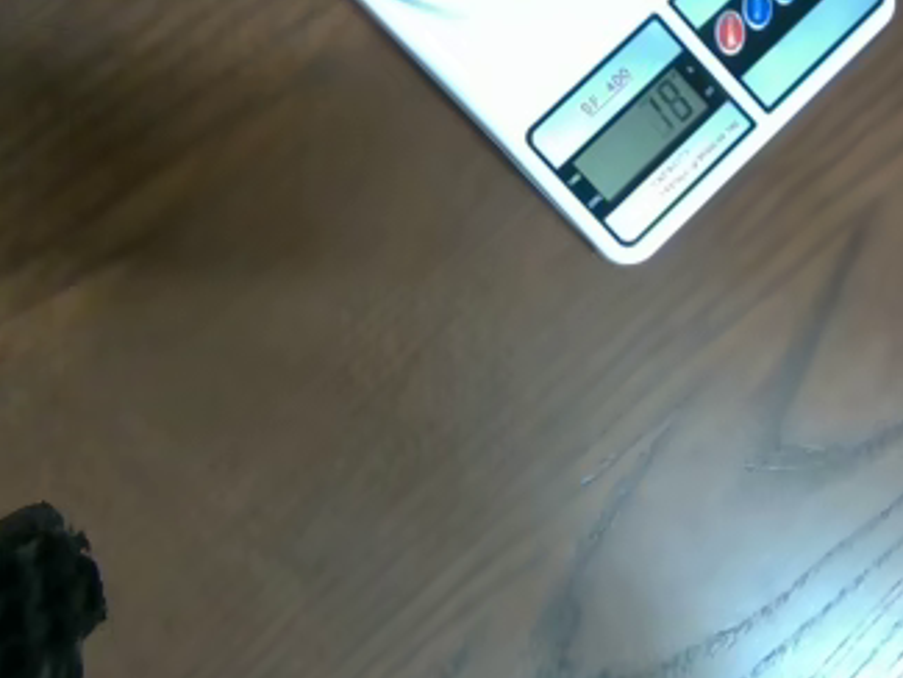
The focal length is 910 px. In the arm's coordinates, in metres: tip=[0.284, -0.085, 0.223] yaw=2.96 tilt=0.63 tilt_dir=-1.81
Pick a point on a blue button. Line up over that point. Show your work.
Blue button: at (762, 15)
Where the gripper would land: (491, 458)
Error right in the picture ~ 0.098 m
Error up in the picture ~ 0.162 m
Picture right, in the arm's axes = (cos(yaw), sin(yaw)) = (cos(2.96), sin(2.96)) = (-0.984, 0.181)
Picture up, in the arm's axes = (-sin(yaw), cos(yaw)) = (-0.181, -0.984)
Move = error right * picture right + error up * picture up = 0.098 * (-0.984, 0.181) + 0.162 * (-0.181, -0.984) = (-0.126, -0.142) m
Target = tip + move = (0.284, -0.085) + (-0.126, -0.142) = (0.158, -0.227) m
Distance to move = sqrt((-0.126)**2 + (-0.142)**2) = 0.190 m
Lined up before the move (within 0.02 m)? 0.190 >= 0.02, so no
